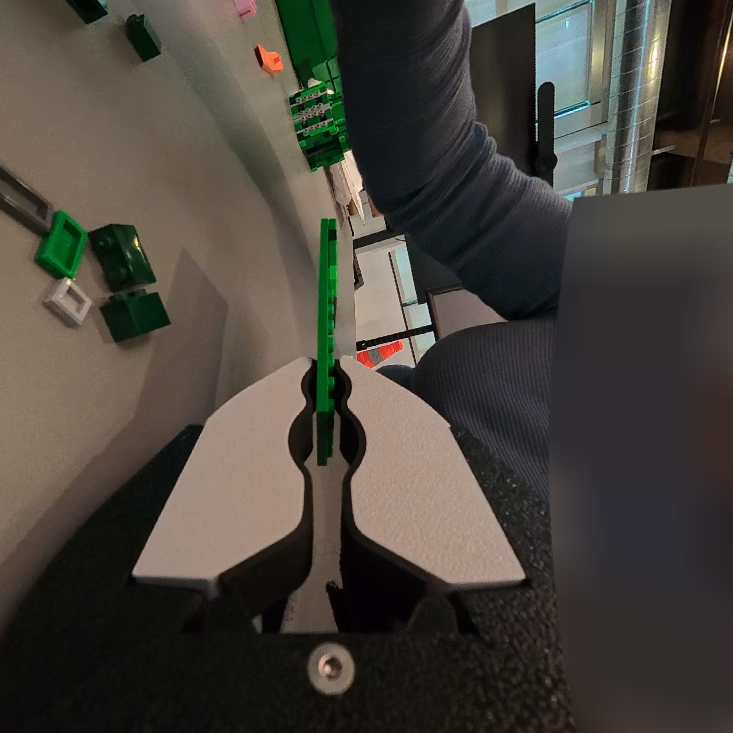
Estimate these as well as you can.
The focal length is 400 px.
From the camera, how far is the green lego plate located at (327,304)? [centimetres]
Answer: about 13.4 cm
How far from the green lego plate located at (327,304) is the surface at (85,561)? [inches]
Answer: about 3.8 in
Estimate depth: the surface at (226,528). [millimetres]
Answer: about 67 mm
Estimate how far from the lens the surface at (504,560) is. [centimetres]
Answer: about 6.8 cm
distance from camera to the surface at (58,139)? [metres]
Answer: about 0.099 m
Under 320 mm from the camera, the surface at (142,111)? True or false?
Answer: true
